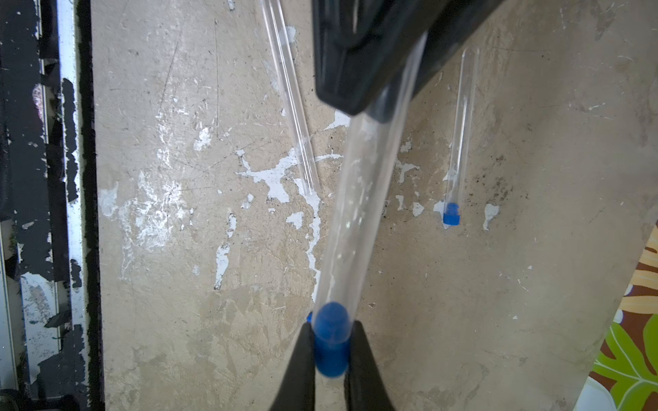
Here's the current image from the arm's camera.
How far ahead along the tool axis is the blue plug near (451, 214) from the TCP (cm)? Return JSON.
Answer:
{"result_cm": 15.1}
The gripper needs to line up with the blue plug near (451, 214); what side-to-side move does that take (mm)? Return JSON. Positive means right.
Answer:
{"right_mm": 129}
